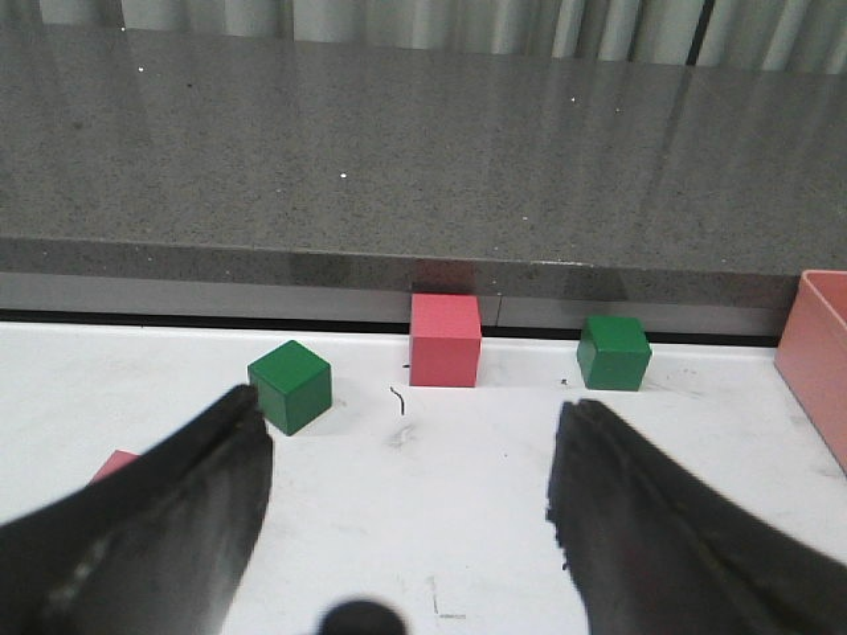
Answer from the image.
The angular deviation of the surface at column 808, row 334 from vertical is 4°.
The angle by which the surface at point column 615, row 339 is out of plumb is 88°.
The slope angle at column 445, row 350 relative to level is 89°.
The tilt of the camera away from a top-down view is 51°.
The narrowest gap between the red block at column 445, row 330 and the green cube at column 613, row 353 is 98 millimeters.
